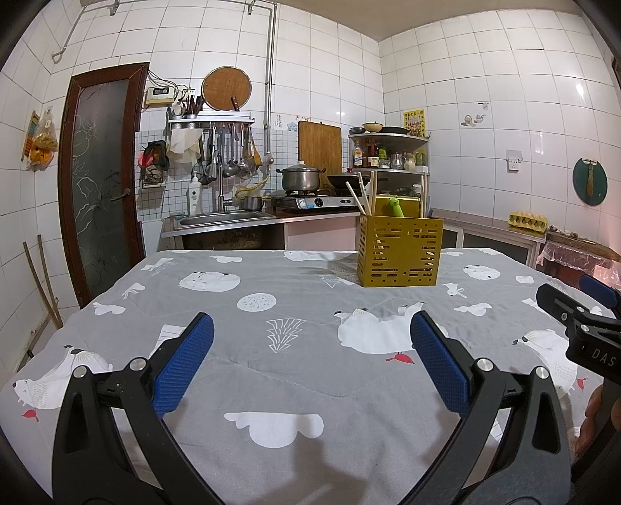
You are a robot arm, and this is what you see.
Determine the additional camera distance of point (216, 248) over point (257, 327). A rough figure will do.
about 84 cm
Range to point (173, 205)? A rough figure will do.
about 139 cm
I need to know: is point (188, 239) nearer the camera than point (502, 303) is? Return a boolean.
false
